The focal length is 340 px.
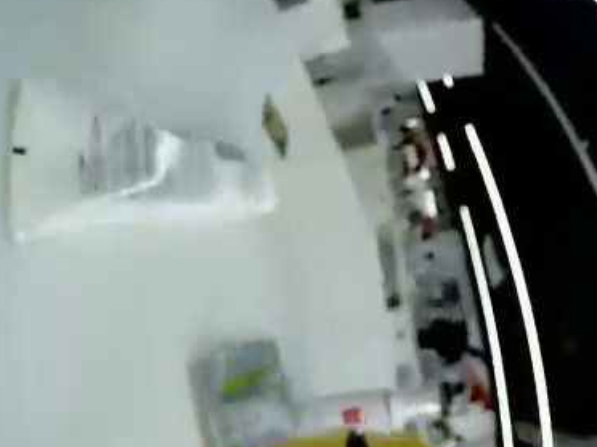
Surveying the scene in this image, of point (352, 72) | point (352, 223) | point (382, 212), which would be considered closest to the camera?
point (352, 223)

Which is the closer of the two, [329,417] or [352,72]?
[329,417]

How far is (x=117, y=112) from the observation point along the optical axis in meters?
0.159

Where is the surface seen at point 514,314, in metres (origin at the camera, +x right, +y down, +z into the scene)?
(3.082, 1.243, 4.071)

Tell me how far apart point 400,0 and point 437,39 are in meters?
0.936

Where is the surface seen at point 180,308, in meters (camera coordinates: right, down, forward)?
(-0.067, 0.044, 0.179)

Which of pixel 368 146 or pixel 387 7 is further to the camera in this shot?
pixel 387 7

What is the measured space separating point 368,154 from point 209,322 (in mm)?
3034

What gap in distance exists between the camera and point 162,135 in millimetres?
160

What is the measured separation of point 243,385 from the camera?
21.2cm

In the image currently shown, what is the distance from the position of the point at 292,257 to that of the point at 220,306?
0.160 meters

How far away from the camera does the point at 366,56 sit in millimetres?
3782

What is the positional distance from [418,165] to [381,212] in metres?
2.381

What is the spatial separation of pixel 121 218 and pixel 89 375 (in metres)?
0.073

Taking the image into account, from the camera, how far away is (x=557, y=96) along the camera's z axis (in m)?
2.603

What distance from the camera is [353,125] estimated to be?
3.507m

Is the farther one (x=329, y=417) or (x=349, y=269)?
(x=349, y=269)

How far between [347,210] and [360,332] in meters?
0.273

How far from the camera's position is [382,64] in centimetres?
376.7

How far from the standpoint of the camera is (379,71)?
3.760 meters

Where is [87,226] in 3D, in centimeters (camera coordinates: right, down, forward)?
(-9.4, -0.3, 13.1)

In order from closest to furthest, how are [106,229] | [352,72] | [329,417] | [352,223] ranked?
1. [106,229]
2. [329,417]
3. [352,223]
4. [352,72]

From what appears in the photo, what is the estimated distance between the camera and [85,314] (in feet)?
0.389
